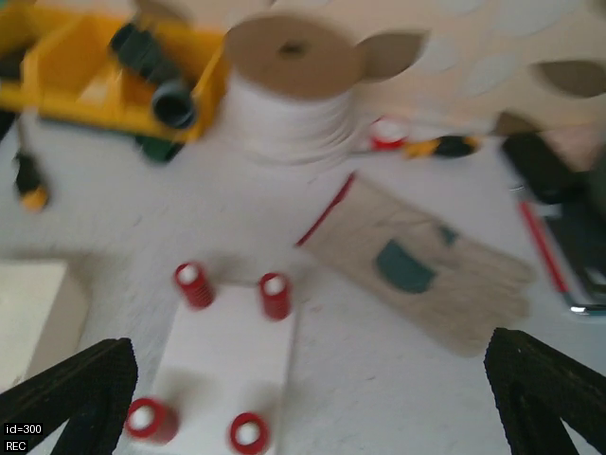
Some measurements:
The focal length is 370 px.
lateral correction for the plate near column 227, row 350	left
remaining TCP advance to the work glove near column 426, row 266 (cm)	27.8
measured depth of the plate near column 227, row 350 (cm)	35.9
